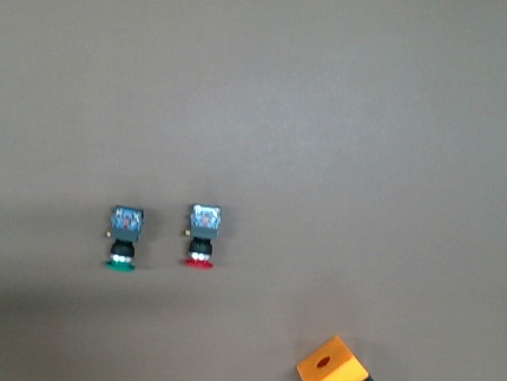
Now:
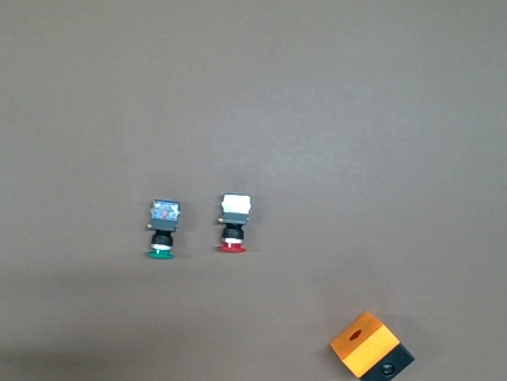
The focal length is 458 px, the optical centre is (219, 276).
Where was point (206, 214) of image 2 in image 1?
[173, 223]
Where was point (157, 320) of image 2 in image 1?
[113, 334]
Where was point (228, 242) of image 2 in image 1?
[194, 257]
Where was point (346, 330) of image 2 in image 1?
[313, 354]
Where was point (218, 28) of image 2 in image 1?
[196, 16]
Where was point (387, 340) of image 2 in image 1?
[356, 372]
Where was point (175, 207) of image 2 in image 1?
[138, 215]
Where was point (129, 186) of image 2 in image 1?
[87, 188]
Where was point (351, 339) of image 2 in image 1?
[319, 366]
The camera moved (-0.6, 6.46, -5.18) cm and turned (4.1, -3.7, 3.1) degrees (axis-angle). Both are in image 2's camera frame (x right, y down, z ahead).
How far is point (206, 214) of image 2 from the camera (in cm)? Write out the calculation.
Match in image 1: (173, 223)
Lens distortion: small
With the camera's turn undone = (173, 223) rotated by (-4.1, 3.7, -3.1) degrees = (201, 258)
Parallax in y = 258 − 214 = 44 px
Pixels from centre = 258 − 276 = -18 px
Depth = (focal length × move down − pixels from centre × move ahead) ÷ parallax = (458 × 6.46 − (-18) × (-5.18)) ÷ 44 = (2958.68 − 93.24) ÷ 44 = 2865.44 ÷ 44 = 65.1 cm
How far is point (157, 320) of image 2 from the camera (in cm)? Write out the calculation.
Match in image 1: (113, 334)
Lens distortion: small
With the camera's turn undone = (113, 334) rotated by (-4.1, 3.7, -3.1) degrees = (147, 372)
Parallax in y = 372 − 320 = 52 px
Pixels from centre = 372 − 276 = 96 px
Depth = (focal length × move down − pixels from centre × move ahead) ÷ parallax = (458 × 6.46 − 96 × (-5.18)) ÷ 52 = (2958.68 − (-497.28)) ÷ 52 = 3455.96 ÷ 52 = 66.5 cm
